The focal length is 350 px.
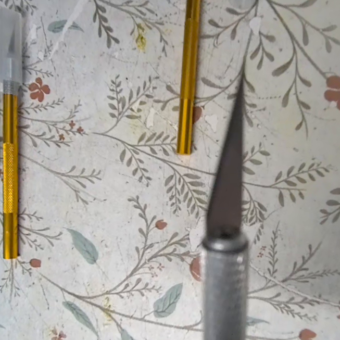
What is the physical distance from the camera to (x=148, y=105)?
211 mm

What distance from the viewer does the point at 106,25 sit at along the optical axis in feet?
0.741

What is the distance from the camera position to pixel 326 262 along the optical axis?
0.541 ft

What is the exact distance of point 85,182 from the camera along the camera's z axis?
0.223 metres

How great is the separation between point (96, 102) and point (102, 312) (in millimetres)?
116

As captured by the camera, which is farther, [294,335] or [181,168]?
[181,168]

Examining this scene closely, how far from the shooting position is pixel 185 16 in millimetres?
207

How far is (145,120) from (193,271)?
0.276ft

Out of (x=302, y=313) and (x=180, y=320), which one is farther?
(x=180, y=320)

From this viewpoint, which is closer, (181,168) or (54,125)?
(181,168)

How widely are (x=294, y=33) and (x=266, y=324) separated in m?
0.144

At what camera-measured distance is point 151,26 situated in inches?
8.45

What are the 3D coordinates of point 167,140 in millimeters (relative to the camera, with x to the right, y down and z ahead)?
(0, -15, 205)

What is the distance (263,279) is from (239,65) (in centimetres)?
10.8

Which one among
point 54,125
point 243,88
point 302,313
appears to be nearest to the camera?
point 302,313

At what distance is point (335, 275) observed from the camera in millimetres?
163

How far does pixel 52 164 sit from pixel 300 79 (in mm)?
153

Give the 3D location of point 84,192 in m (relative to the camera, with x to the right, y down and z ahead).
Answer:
(-0.049, 0.014, 0.222)

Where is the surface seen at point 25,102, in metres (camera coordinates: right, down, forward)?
(-0.086, -0.037, 0.244)

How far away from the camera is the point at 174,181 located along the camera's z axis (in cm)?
20.1

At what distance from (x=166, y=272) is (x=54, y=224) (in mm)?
77

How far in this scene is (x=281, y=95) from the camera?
0.599 feet

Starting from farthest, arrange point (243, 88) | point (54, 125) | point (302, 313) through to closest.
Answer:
point (54, 125) > point (243, 88) > point (302, 313)
